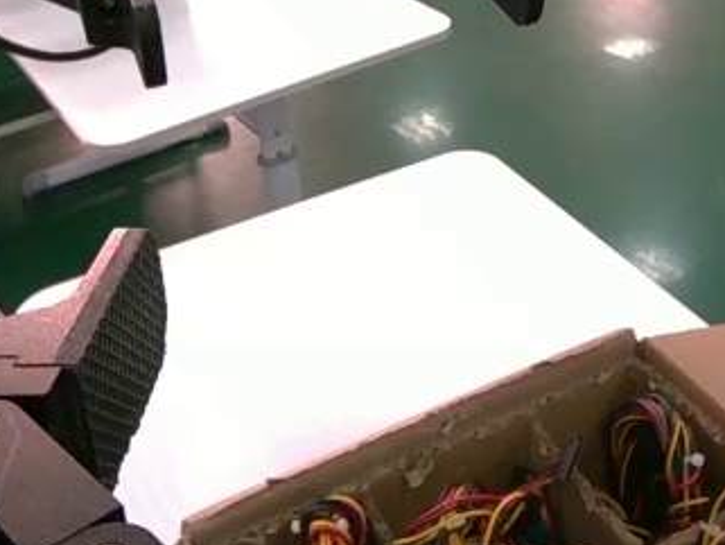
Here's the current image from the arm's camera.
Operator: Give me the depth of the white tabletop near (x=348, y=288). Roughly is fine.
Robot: 103 centimeters
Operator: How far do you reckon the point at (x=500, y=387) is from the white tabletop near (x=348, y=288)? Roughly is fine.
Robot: 54 centimeters
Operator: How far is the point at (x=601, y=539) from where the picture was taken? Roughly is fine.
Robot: 45 centimeters
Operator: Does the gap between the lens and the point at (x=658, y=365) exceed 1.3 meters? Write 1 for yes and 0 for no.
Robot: 0
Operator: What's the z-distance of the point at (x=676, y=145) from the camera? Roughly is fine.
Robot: 234 centimeters
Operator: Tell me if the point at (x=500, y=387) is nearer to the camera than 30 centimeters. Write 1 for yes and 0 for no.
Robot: 0
